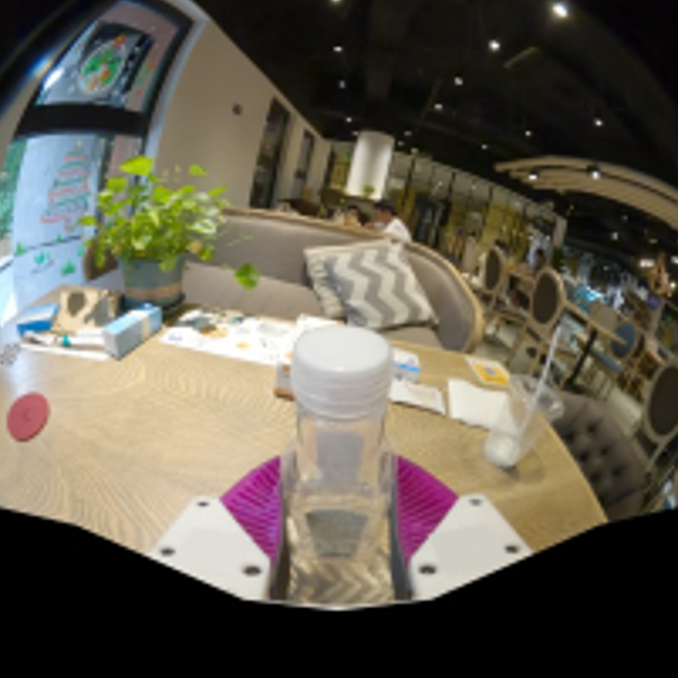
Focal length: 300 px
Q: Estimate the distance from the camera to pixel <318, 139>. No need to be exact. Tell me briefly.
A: Maybe 5.0 m.
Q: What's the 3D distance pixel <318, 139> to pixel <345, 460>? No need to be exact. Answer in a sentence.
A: The distance is about 6.4 m.
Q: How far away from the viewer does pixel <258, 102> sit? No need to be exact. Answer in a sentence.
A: It's roughly 2.3 m from the lens.
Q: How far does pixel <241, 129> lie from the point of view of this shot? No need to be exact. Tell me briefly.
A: 2.2 m, roughly.
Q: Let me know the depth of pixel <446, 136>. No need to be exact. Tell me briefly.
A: 4.4 m from the camera.
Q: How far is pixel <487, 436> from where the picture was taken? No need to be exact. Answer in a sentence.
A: It's roughly 0.4 m from the lens.
